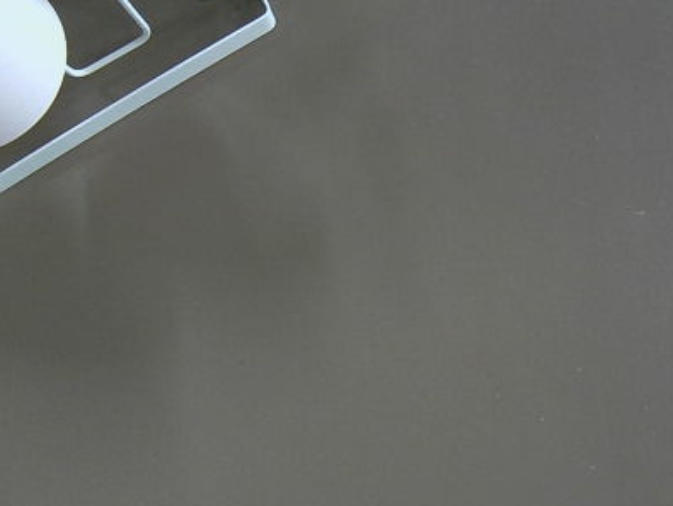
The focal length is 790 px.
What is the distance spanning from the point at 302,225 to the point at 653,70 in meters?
0.19

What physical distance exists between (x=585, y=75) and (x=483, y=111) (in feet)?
0.18

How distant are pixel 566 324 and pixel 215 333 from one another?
16.7cm

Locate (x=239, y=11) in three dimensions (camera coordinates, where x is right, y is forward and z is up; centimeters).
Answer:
(-4.9, 41.2, 12.3)

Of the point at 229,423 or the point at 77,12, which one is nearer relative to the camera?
the point at 229,423

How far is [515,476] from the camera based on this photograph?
355mm

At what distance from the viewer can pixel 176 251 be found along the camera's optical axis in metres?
0.40

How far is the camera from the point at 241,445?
1.225ft

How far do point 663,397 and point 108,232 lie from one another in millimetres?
277

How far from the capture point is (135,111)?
0.41 m

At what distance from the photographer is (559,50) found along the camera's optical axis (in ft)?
1.28

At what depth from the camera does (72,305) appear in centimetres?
39.6

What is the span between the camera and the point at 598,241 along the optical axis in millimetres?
370

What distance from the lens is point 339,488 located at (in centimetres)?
36.4

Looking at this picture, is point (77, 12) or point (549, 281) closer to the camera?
point (549, 281)

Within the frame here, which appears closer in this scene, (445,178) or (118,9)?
(445,178)

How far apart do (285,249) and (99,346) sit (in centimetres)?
10.0

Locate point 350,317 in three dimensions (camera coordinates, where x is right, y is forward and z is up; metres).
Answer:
(0.007, 0.378, -0.031)

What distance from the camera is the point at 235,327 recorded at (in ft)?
1.26

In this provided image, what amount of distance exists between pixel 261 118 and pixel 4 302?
0.504 feet

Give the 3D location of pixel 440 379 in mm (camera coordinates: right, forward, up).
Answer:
(49, 367, -59)
